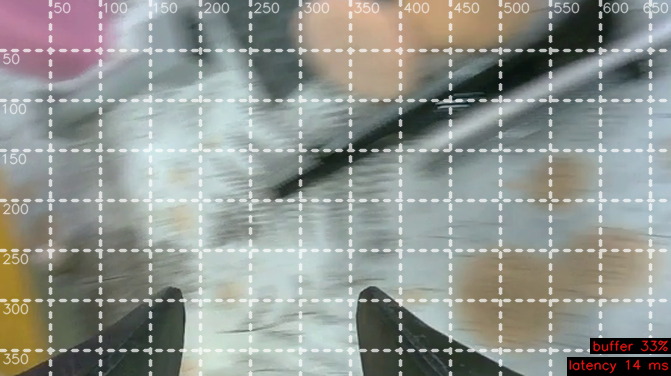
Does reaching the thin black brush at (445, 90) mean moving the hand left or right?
Right
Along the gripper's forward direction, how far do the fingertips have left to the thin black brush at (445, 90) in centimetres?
Roughly 11.9 centimeters
